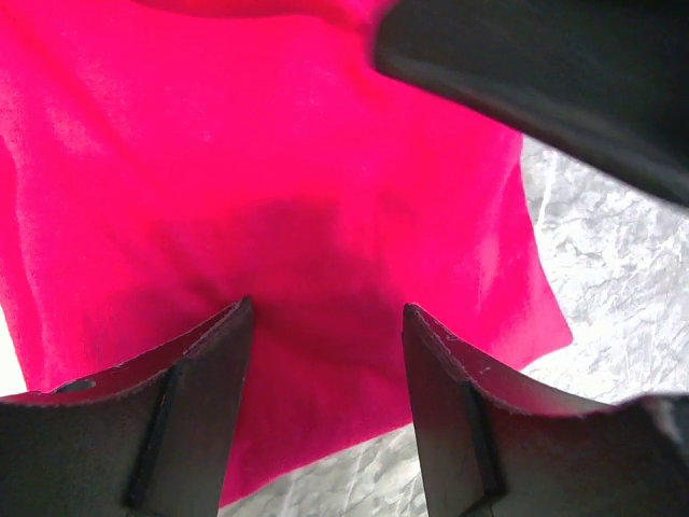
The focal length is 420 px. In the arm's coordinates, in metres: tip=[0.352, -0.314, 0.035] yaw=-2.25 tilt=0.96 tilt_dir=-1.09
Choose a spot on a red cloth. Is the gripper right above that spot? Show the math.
Red cloth: at (205, 153)
Spot straight below the gripper: (313, 307)
Error right in the picture: about -0.038 m
Error up in the picture: about 0.054 m
Picture right, in the arm's axes = (cos(yaw), sin(yaw)) = (cos(-2.25), sin(-2.25)) = (-0.628, -0.778)
Picture up, in the arm's axes = (-sin(yaw), cos(yaw)) = (0.778, -0.628)
Move = error right * picture right + error up * picture up = -0.038 * (-0.628, -0.778) + 0.054 * (0.778, -0.628) = (0.066, -0.004) m
Target = tip + move = (0.352, -0.314) + (0.066, -0.004) = (0.418, -0.318) m
Length of the move = sqrt(0.066^2 + (-0.004)^2) = 0.066 m
Lined up (within 0.02 m)? 0.066 >= 0.02, so no
